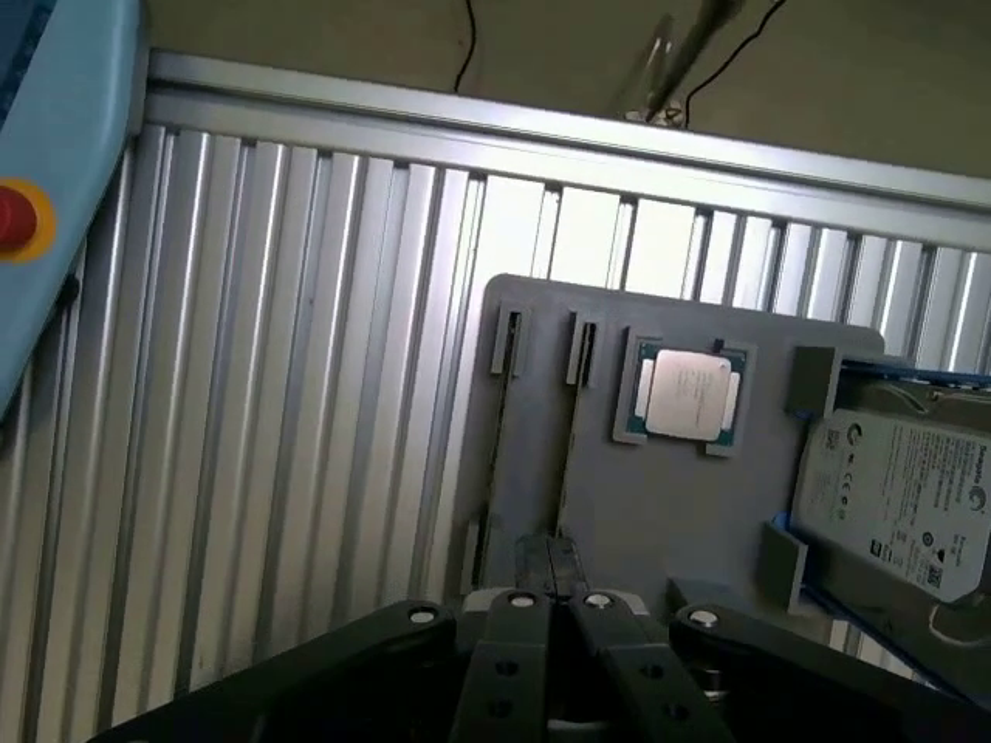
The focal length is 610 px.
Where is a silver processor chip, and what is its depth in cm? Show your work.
Position in the image: (689, 386)
Opposite edges: (683, 436), (695, 354)
Apparent size = sqrt((695 - 683)^2 + (436 - 354)^2) = 83 px
Physical size: about 4.1 cm
Distance from the camera = focal length * physical size / apparent size = 610 * 4.1 / 83 = 30.1 cm
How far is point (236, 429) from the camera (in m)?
0.320
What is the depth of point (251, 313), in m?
0.317
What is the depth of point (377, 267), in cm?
31.7
